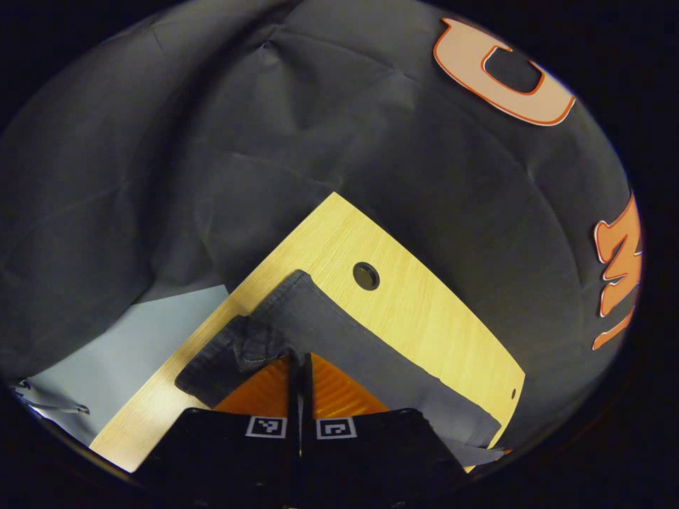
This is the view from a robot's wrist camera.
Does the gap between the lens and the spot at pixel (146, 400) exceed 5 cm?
Yes
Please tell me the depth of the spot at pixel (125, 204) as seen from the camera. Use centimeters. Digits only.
31.9
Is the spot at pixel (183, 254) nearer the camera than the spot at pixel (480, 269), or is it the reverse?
spot at pixel (480, 269)
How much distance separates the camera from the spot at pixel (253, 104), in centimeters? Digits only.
33.2
